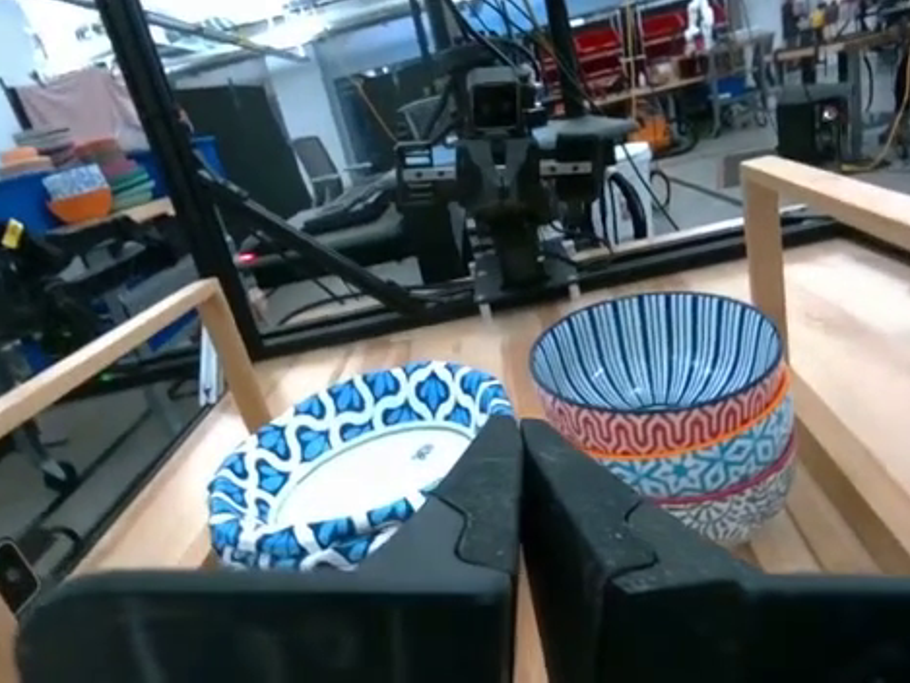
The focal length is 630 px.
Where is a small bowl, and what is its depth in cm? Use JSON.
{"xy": [656, 371], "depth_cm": 36.6}
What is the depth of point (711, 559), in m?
0.061
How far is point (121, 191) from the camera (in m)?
2.401
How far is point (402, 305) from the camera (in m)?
0.793
